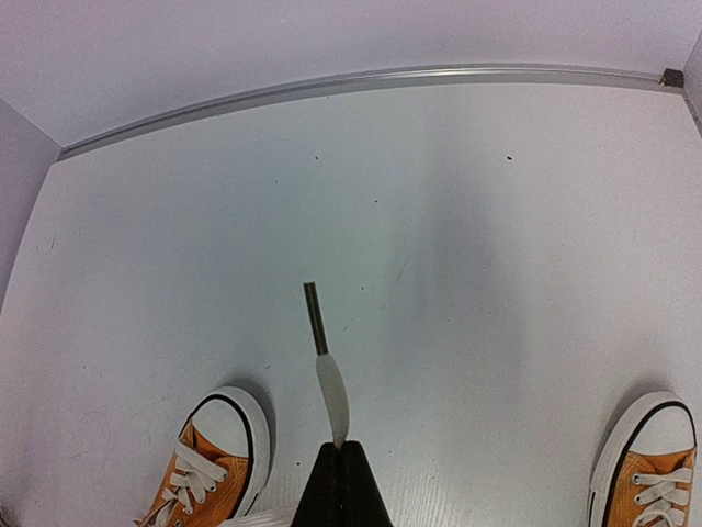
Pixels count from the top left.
**Point to a metal strip.**
(x=362, y=82)

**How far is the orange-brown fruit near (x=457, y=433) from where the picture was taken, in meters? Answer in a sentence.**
There isn't an orange-brown fruit in this view.

